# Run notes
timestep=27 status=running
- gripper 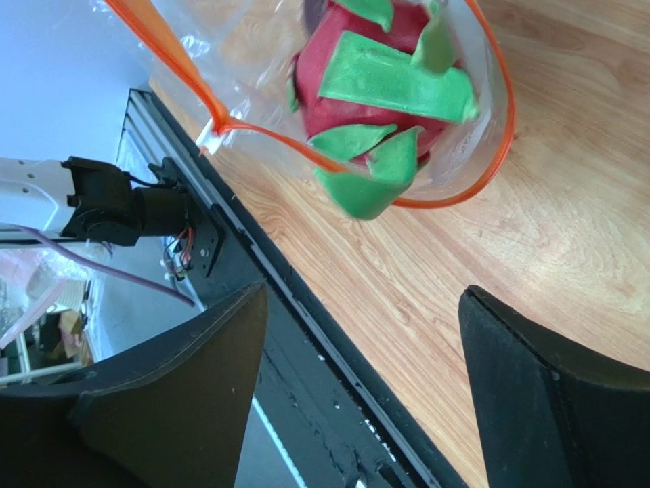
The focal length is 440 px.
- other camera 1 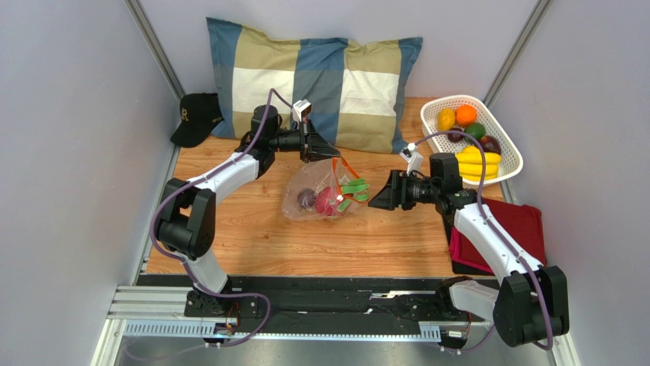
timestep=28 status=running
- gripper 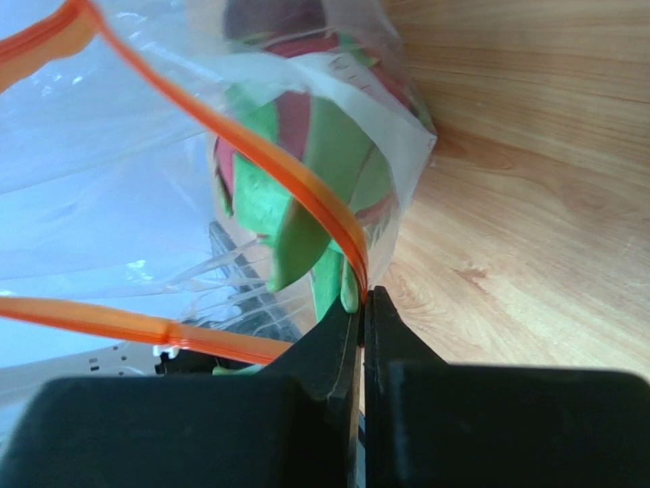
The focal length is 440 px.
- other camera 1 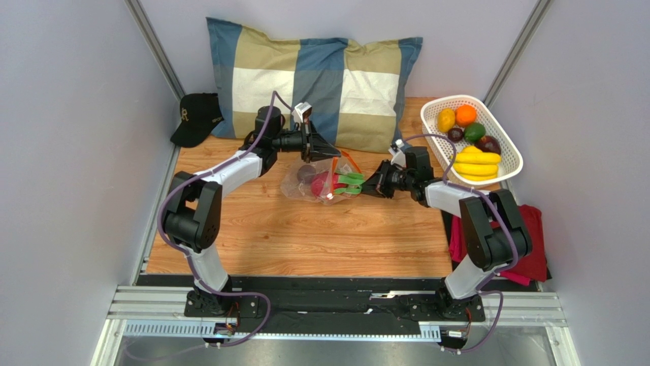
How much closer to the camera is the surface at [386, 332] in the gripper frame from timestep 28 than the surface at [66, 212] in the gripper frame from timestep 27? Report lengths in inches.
14.7 inches

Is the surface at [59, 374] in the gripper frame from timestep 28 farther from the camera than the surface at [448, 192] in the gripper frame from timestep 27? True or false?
True

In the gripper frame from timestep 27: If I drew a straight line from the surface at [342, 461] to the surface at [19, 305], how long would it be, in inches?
~31.9 inches

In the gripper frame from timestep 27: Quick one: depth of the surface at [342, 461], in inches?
~14.9 inches

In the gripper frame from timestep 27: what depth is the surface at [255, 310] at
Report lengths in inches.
~5.3 inches

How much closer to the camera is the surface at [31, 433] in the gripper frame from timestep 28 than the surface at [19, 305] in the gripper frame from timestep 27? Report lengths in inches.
34.3 inches

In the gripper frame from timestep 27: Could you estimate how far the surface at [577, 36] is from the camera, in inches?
~8.9 inches

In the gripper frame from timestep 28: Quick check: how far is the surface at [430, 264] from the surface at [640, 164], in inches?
~5.0 inches

